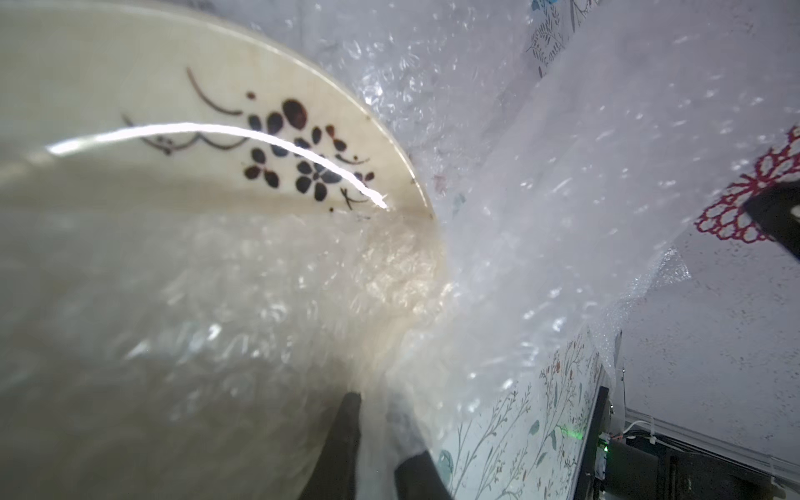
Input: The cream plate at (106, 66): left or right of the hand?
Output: For the cream plate at (106, 66), it's left.
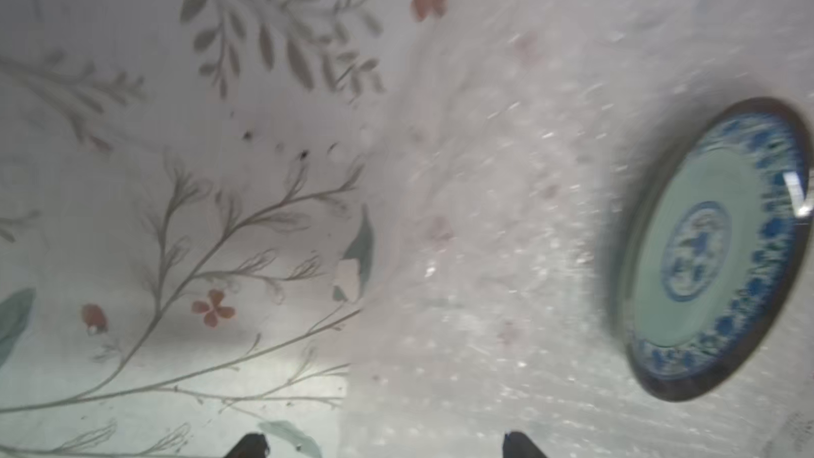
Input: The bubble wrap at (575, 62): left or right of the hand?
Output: For the bubble wrap at (575, 62), it's right.
